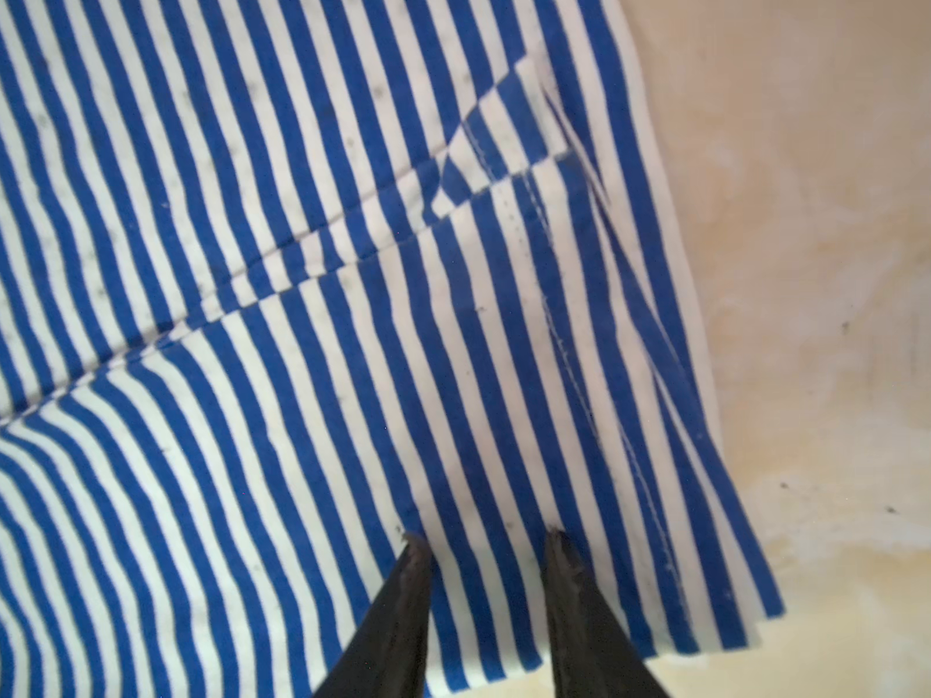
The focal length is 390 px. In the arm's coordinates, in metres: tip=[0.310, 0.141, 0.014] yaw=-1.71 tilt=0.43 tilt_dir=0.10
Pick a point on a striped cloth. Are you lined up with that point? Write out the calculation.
Striped cloth: pixel (320, 316)
Spot straight below the gripper: (483, 550)
Offset right in the picture ≈ -0.040 m
Offset up in the picture ≈ 0.054 m
Picture right, in the arm's axes = (cos(yaw), sin(yaw)) = (cos(-1.71), sin(-1.71)) = (-0.139, -0.990)
Picture up, in the arm's axes = (-sin(yaw), cos(yaw)) = (0.990, -0.139)
Move = offset right × picture right + offset up × picture up = -0.040 × (-0.139, -0.990) + 0.054 × (0.990, -0.139) = (0.059, 0.032) m
New position = tip + move = (0.310, 0.141) + (0.059, 0.032) = (0.369, 0.173) m
Length of the move = √(0.059² + 0.032²) = 0.067 m
Lined up (within 0.02 m)? 0.067 ≥ 0.02, so no
